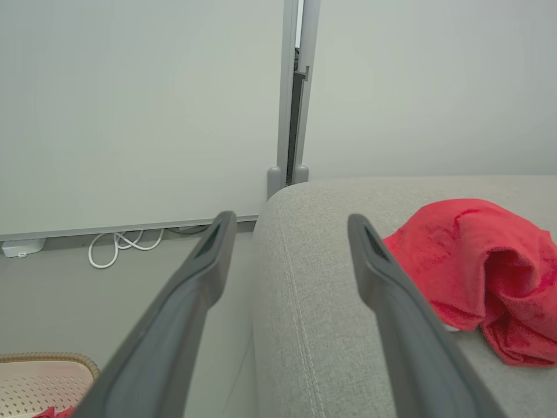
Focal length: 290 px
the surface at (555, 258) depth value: 19.8 cm
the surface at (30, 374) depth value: 43.8 cm
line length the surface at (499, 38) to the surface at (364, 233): 91.8 cm
